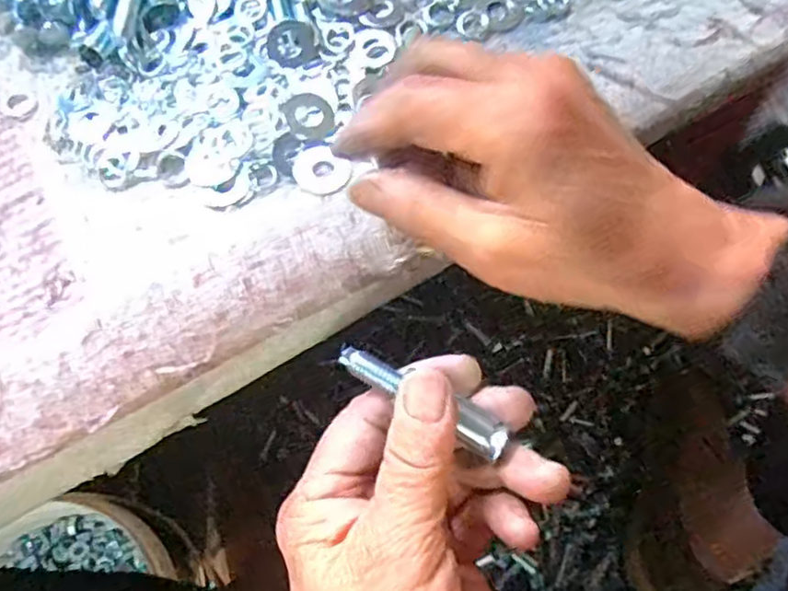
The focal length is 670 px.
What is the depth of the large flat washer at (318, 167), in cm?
26.7
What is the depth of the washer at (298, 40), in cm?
29.0
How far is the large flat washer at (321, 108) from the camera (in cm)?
27.6
